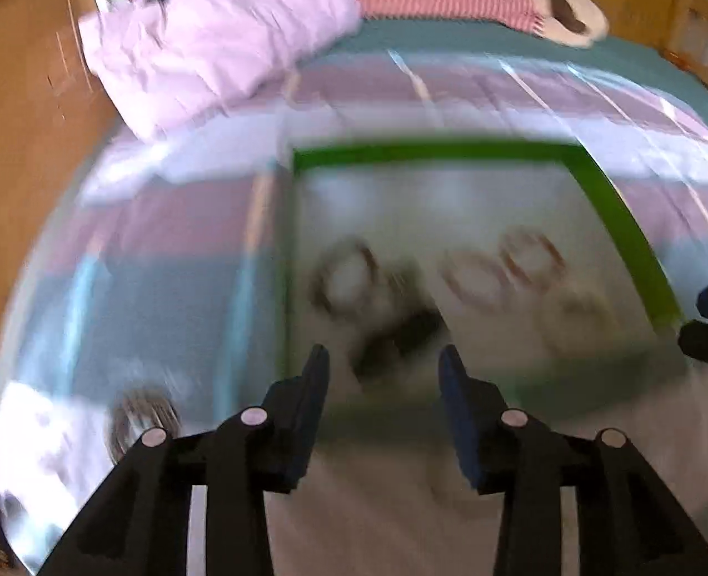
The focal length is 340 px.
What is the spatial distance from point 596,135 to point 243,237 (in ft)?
1.664

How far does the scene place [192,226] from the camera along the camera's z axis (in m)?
0.325

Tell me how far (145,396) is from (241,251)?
15.7cm

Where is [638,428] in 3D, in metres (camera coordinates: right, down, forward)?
(0.224, 0.120, 0.186)

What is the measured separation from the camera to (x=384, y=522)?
0.183 metres

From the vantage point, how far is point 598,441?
0.196ft

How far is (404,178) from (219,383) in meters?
0.236

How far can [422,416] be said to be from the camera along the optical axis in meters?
0.219

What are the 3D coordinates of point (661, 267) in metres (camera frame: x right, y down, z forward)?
(0.230, -0.012, 0.181)

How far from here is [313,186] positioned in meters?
0.300

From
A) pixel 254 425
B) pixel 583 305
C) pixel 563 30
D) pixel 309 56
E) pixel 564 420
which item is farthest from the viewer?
pixel 563 30

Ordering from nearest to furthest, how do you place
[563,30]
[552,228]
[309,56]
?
[552,228] < [309,56] < [563,30]

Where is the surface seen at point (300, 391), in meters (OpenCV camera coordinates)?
(-0.015, 0.029, 0.091)

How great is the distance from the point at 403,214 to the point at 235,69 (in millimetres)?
370

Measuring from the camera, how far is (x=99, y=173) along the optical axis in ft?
1.344

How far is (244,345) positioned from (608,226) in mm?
328

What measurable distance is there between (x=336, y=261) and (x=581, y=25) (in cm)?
99.5

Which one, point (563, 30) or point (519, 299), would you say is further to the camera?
point (563, 30)

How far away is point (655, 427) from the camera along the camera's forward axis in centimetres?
18.3

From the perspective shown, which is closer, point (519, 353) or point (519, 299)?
point (519, 353)

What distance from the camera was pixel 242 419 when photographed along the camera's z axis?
7.7 cm

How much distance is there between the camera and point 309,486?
0.198 meters

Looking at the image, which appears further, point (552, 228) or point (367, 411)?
point (552, 228)
